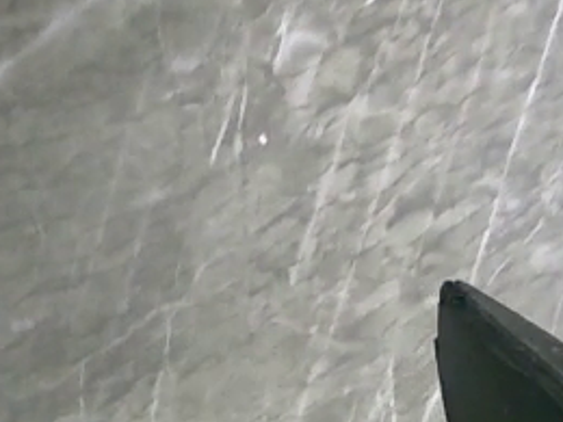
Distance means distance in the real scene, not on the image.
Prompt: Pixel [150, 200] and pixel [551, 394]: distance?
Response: 20.2 centimetres

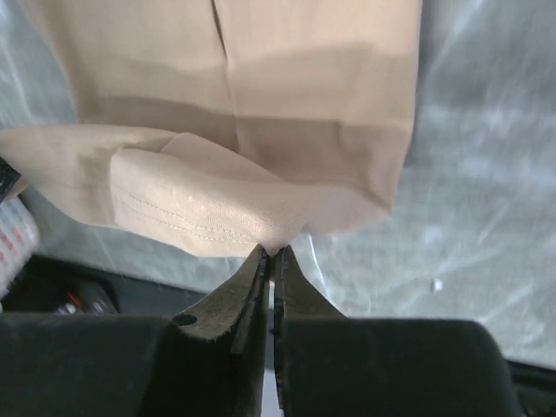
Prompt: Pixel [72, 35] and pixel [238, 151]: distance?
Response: 12.5 centimetres

